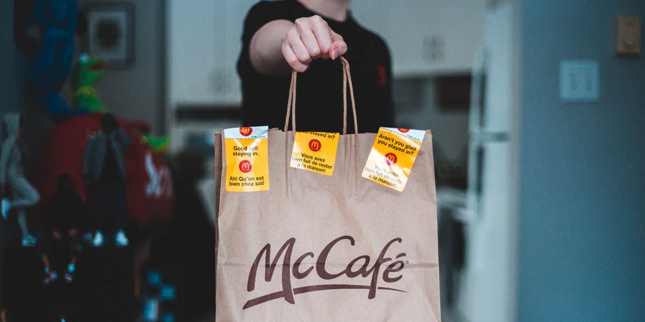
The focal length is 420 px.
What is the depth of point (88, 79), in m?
1.277
